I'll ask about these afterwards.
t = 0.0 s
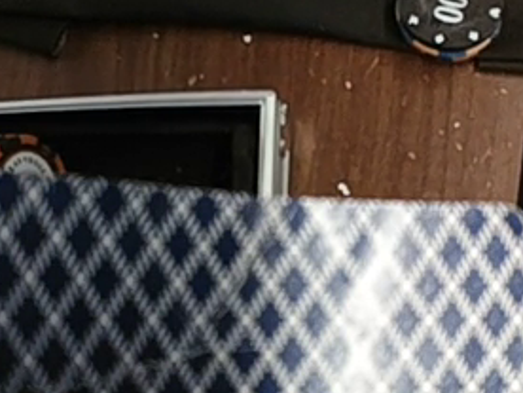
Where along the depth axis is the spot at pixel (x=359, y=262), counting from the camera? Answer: 5.2 centimeters
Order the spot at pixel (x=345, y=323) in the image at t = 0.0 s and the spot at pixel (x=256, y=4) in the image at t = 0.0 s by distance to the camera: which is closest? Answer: the spot at pixel (x=345, y=323) in the image at t = 0.0 s
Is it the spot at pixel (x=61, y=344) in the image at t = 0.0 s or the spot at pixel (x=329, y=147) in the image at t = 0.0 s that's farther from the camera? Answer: the spot at pixel (x=329, y=147) in the image at t = 0.0 s
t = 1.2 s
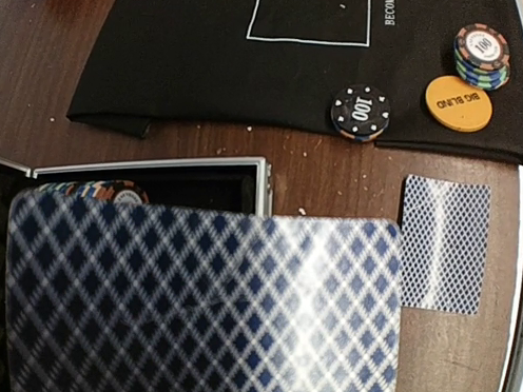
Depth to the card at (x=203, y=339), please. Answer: 4.6 centimeters
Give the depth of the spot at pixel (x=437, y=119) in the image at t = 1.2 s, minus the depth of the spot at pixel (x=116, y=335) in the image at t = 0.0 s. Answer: 16.8 centimeters
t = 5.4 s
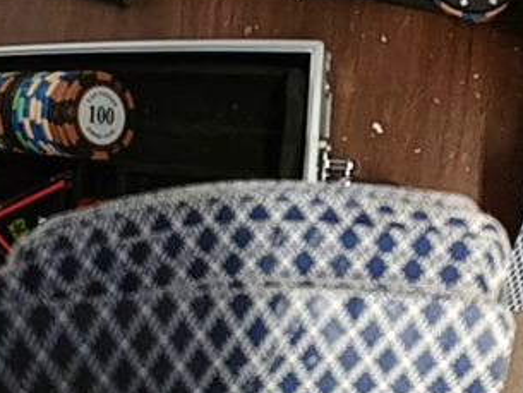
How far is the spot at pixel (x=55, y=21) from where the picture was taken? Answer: 29.3 centimeters
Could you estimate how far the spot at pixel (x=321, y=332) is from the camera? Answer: 5.5 centimeters
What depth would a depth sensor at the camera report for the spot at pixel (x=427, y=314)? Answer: 5.6 centimeters
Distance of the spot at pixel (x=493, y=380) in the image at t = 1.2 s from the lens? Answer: 18.2 centimeters
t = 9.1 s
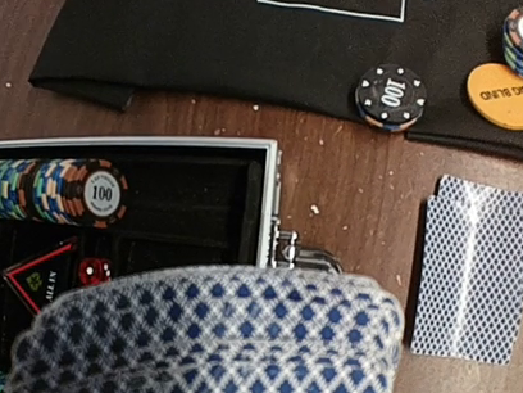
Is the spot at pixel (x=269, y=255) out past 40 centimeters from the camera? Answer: no
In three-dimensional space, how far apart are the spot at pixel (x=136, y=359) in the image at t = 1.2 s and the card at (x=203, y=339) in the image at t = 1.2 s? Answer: 1.0 centimeters
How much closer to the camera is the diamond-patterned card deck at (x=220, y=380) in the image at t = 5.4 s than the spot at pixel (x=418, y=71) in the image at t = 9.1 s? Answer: 18.9 centimeters
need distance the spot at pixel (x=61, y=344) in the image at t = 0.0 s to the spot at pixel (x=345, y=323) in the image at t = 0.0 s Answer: 2.3 centimeters
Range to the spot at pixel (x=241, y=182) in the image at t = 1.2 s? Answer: 21.7 centimeters
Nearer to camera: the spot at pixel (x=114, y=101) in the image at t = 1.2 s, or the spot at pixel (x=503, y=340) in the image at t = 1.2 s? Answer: the spot at pixel (x=503, y=340) in the image at t = 1.2 s
